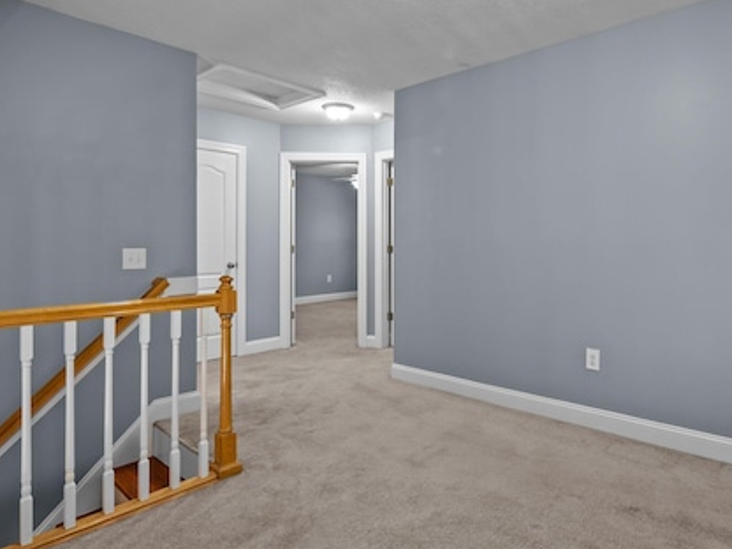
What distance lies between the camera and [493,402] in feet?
11.4

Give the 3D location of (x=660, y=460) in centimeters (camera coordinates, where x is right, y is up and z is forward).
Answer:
(153, -96, 246)

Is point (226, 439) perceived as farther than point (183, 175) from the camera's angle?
No

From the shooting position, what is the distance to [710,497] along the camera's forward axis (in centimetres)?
208

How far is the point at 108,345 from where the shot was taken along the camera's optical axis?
2.23 m

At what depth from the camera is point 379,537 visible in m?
1.96

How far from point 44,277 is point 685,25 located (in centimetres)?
376

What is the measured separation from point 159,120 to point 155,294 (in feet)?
3.72

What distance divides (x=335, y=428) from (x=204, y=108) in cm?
329

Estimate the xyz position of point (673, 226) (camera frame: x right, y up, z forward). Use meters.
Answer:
(1.69, 0.27, 2.55)

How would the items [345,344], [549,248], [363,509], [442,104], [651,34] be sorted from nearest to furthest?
[363,509], [651,34], [549,248], [442,104], [345,344]

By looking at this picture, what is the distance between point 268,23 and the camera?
2.96 meters

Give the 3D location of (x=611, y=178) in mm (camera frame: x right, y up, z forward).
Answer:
(1467, 572, 2795)

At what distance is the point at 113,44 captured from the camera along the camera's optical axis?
10.5ft

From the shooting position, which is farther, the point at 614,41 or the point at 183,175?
the point at 183,175

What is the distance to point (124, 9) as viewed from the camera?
9.49ft

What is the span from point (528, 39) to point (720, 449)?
2.56m

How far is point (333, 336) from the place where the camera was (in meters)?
6.12

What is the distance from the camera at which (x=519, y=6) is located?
100 inches

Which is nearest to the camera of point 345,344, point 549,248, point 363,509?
point 363,509

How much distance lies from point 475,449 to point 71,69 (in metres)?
3.14

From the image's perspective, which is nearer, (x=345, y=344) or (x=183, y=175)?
(x=183, y=175)

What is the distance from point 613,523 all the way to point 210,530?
159 cm
